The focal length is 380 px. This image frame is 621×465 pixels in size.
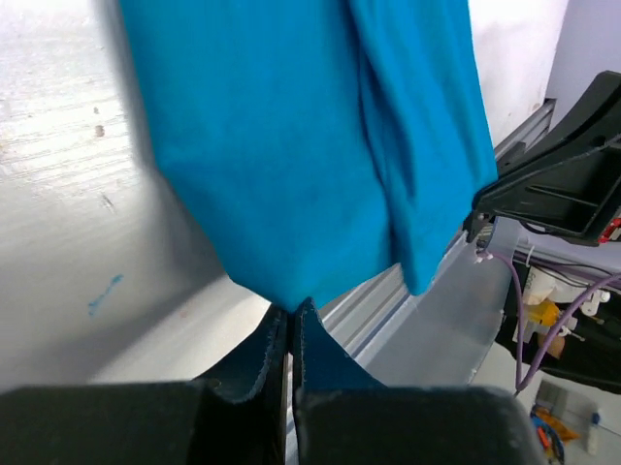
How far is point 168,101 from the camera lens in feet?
0.381

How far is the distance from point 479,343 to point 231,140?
30.68 inches

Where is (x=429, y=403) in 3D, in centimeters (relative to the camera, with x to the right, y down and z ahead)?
(1.0, 1.5, 3.3)

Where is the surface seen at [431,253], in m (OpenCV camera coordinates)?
(0.060, 0.009, 0.198)

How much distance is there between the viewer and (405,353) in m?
0.394

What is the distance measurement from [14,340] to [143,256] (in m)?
0.043

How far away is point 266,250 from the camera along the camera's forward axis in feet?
0.451

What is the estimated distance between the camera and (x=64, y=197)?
0.350ft

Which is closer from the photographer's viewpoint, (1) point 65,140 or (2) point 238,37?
(1) point 65,140

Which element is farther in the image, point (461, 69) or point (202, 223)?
point (461, 69)

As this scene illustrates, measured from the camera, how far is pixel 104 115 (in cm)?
10.9

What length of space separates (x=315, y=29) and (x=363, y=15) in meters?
0.021

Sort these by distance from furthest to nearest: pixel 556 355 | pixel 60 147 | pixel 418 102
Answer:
pixel 556 355, pixel 418 102, pixel 60 147

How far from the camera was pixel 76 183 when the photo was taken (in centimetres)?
10.8

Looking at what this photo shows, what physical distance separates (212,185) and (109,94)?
1.58 inches

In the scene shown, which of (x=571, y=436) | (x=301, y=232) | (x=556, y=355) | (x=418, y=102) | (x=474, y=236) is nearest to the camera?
(x=301, y=232)

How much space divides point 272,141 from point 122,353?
9.6cm

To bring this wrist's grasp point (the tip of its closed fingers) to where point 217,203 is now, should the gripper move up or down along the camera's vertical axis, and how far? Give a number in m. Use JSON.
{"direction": "up", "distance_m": 0.035}

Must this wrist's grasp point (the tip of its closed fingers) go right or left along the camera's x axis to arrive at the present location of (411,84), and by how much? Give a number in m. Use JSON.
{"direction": "right", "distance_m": 0.053}

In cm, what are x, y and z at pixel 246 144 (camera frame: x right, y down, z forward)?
(-2.6, -3.4, 14.0)

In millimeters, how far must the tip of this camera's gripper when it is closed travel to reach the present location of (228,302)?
41

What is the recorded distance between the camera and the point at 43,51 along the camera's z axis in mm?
93

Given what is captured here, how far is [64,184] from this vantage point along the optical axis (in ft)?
0.347

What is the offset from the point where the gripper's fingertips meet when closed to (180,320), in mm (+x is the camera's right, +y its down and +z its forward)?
(-47, 10, 5)

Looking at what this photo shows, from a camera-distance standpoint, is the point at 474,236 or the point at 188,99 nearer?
the point at 188,99

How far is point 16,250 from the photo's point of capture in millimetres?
101

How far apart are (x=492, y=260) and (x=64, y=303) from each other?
0.619m
